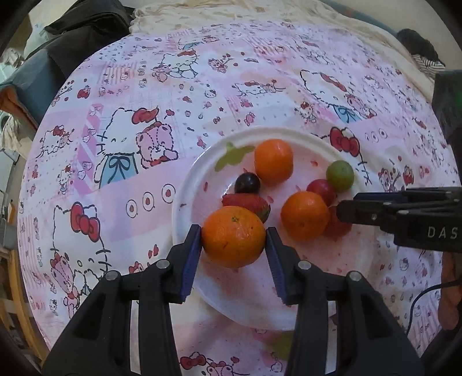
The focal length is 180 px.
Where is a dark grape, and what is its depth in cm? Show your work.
Pixel: (247, 183)
Edges: (235, 182), (260, 183)
Apparent size = √((260 - 235)² + (183 - 182)²) = 25 px
True size ≈ 2.4 cm
Depth = focal length × true size / apparent size = 180 × 2.4 / 25 = 17.3 cm
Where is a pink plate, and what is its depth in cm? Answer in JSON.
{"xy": [242, 294], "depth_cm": 12.5}
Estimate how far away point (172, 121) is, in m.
0.197
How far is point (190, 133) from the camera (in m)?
0.193
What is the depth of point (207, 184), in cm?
16.8
